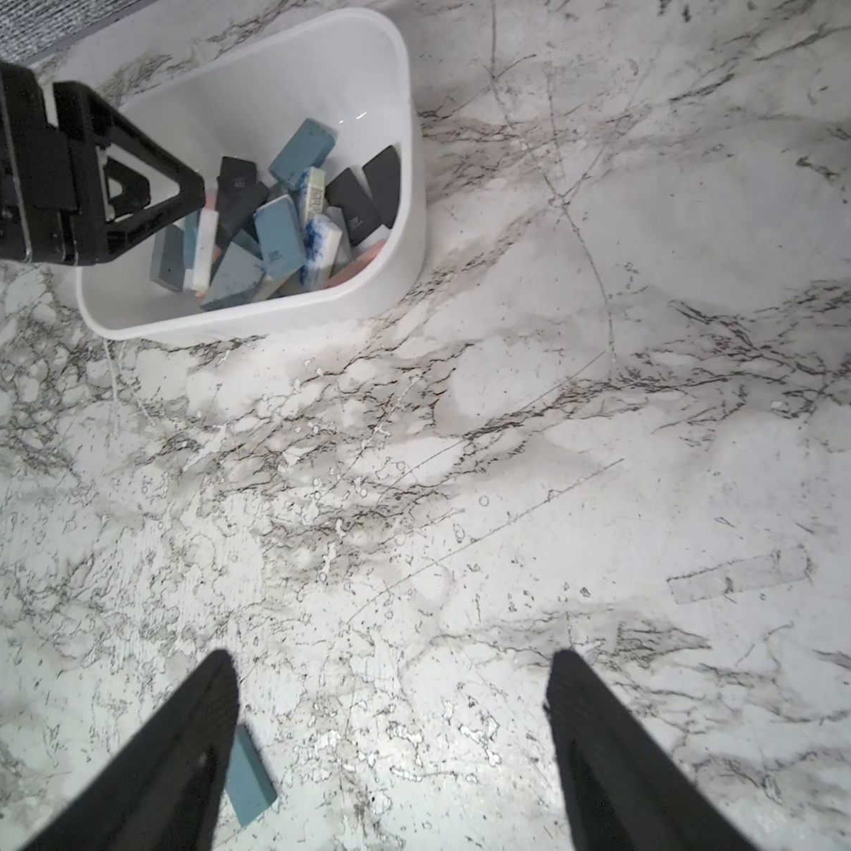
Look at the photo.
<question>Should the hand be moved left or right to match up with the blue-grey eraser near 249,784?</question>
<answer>left</answer>
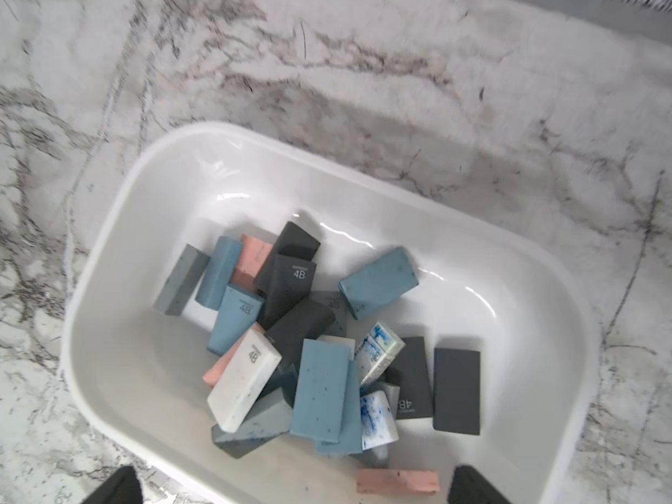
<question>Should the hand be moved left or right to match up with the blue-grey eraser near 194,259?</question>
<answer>left</answer>
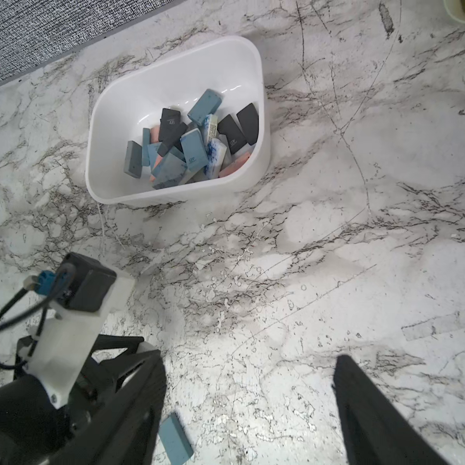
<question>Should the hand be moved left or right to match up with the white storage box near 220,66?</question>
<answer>left</answer>
